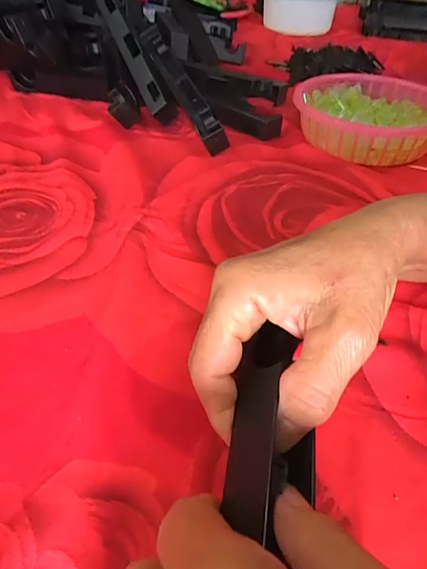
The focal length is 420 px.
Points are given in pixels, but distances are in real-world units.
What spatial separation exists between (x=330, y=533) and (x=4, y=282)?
26.0cm

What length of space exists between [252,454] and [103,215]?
249 millimetres

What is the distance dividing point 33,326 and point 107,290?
5.1 centimetres

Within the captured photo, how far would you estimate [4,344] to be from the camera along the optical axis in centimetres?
25.3

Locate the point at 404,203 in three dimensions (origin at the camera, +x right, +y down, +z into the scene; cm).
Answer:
(10.0, -4.2, 21.6)

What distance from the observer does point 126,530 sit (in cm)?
17.8

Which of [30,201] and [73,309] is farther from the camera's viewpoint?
[30,201]

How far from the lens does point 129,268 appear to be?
297 mm

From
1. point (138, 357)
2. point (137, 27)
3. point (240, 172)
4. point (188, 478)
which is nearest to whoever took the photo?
point (188, 478)

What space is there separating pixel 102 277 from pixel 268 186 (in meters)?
0.192

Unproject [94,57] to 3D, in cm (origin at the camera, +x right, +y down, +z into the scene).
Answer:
(-16.4, -31.2, 59.1)

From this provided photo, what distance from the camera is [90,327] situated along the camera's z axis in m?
0.258

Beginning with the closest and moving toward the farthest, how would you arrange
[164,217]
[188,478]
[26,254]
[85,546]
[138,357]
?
[85,546]
[188,478]
[138,357]
[26,254]
[164,217]

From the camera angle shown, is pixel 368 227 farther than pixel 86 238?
No

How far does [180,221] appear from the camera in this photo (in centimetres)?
35.7

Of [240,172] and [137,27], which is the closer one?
[240,172]

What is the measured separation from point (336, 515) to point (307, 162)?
1.132 ft

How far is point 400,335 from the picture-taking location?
266 mm

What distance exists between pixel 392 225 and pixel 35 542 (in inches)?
8.22

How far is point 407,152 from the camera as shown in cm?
42.4

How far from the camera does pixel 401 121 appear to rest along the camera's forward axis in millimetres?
460

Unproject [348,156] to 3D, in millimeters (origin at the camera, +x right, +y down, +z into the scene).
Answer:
(142, -135, 439)

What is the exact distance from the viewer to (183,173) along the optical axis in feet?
1.357
